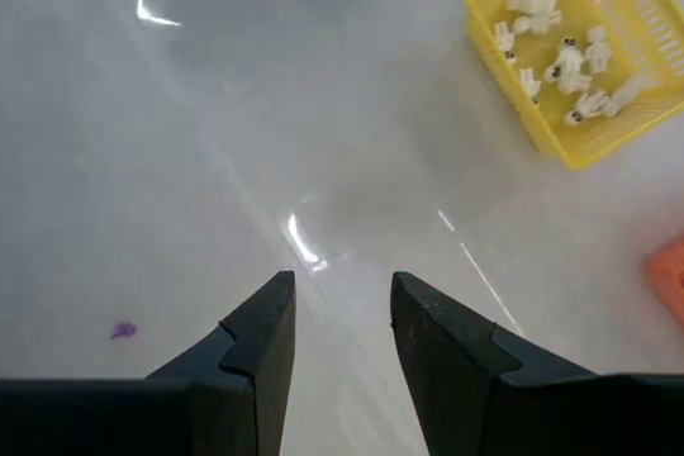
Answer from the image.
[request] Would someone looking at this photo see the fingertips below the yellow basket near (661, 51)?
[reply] yes
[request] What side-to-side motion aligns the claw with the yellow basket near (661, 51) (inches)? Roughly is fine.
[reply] 9 in to the right
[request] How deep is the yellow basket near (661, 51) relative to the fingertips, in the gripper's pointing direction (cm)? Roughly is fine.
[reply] 22 cm
